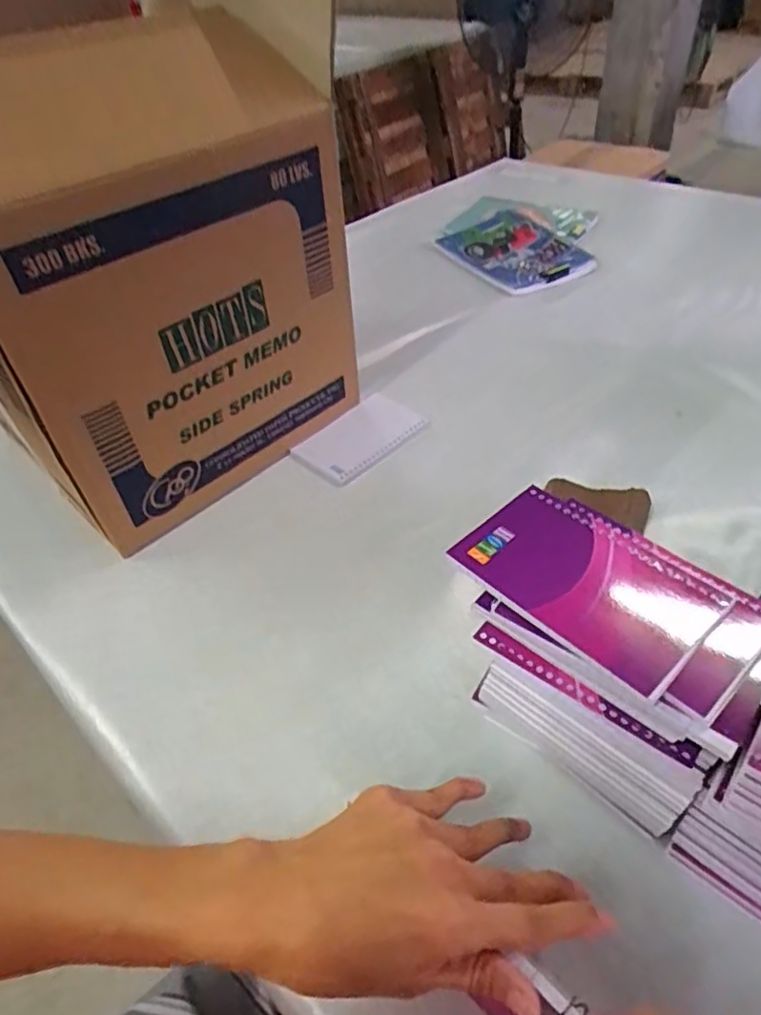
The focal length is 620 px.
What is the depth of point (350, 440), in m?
0.65
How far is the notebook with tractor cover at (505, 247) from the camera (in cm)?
95.1
